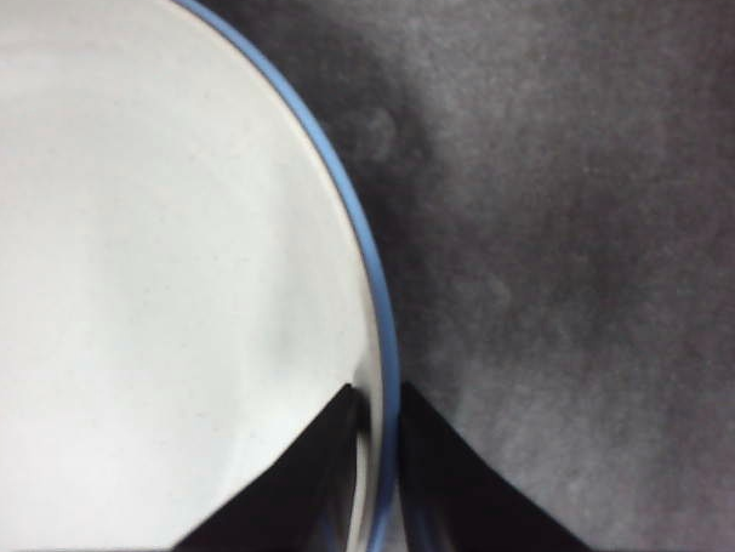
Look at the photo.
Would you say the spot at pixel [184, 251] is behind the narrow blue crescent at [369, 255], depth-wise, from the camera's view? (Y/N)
Y.

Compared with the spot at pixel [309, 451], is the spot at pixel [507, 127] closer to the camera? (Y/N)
N.

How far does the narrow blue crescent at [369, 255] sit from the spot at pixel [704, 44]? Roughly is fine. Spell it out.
Nine centimetres.

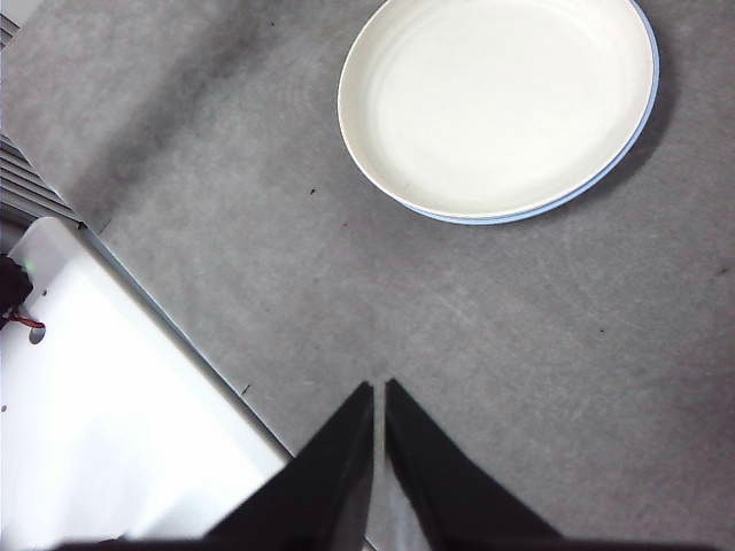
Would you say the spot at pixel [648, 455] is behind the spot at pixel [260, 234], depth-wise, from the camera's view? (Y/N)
N.

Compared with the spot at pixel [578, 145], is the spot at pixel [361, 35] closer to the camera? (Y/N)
N.

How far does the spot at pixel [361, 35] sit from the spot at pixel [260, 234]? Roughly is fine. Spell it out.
Seventeen centimetres.

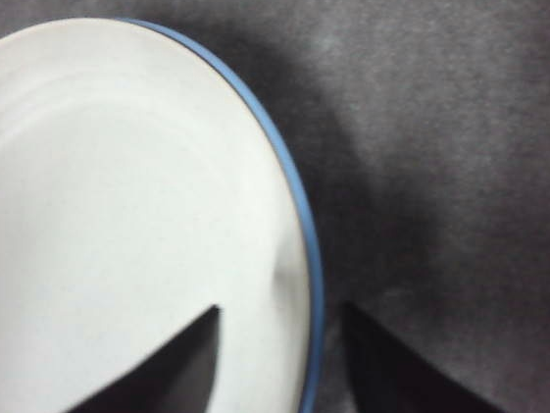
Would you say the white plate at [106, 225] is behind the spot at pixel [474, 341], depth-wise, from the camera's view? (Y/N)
Y.

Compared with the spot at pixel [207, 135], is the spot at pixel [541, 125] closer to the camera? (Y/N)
Y.

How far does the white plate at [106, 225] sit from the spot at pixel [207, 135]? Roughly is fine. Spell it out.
Six centimetres.

